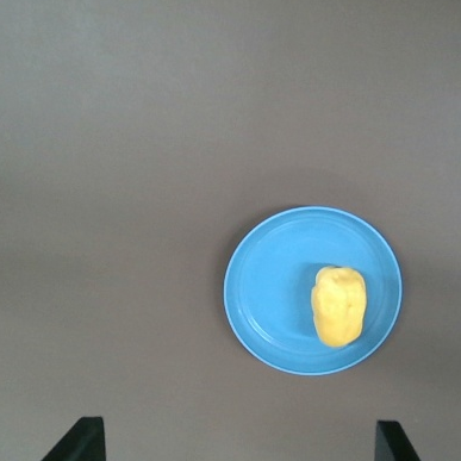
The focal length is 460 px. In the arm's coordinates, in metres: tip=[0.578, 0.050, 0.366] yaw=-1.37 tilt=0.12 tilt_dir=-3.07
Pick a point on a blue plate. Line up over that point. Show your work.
Blue plate: at (275, 263)
Going straight down, the gripper lands at: (266, 241)
Error right in the picture ≈ 0.010 m
Error up in the picture ≈ -0.027 m
Picture right, in the arm's axes = (cos(yaw), sin(yaw)) = (cos(-1.37), sin(-1.37)) = (0.199, -0.980)
Picture up, in the arm's axes = (-sin(yaw), cos(yaw)) = (0.980, 0.199)
Move = error right * picture right + error up * picture up = 0.010 * (0.199, -0.980) + (-0.027) * (0.980, 0.199) = (-0.024, -0.015) m
New position = tip + move = (0.578, 0.050) + (-0.024, -0.015) = (0.554, 0.035) m
Length of the move = sqrt((-0.024)^2 + (-0.015)^2) = 0.028 m
Lined up before the move (within 0.02 m)? 0.028 >= 0.02, so no
